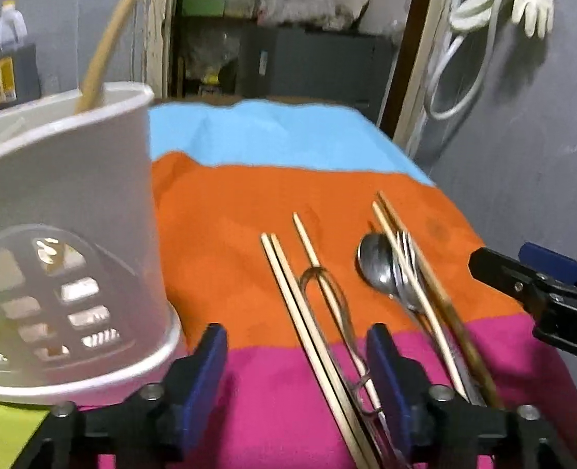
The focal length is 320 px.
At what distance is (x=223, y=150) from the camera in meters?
0.31

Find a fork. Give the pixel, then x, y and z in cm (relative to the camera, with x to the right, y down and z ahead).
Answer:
(410, 253), at (9.1, 1.4, 22.5)

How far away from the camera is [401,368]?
8.8 centimetres

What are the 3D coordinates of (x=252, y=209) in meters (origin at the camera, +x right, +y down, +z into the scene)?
(-0.029, -0.020, 0.254)

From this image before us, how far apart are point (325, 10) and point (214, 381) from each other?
49.38 inches

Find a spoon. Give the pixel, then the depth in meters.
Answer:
[376, 262], 0.215 meters

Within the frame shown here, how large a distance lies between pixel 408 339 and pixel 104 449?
0.563 feet

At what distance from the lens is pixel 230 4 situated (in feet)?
4.88

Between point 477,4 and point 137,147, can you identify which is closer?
point 137,147

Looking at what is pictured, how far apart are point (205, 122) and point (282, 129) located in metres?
0.09

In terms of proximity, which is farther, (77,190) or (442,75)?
(442,75)

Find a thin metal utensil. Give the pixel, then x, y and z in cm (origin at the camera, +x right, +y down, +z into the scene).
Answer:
[334,308], at (2.8, 4.5, 18.9)

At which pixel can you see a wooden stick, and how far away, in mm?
(121, 19), 88 mm

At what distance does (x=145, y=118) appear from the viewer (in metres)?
0.08

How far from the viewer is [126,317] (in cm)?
10.7

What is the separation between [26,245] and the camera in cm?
6.8

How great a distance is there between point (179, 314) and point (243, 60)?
1.36 metres

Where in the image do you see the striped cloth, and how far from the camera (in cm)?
(240, 209), 25.2 cm

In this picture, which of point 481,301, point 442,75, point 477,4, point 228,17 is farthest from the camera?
point 228,17

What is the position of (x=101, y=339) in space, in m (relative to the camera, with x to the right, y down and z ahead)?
(-0.073, 0.040, 0.103)

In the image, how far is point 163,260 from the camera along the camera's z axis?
0.655 feet

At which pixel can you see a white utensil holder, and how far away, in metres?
(33, 230), 0.068 metres

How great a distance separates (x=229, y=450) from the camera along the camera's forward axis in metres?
0.12
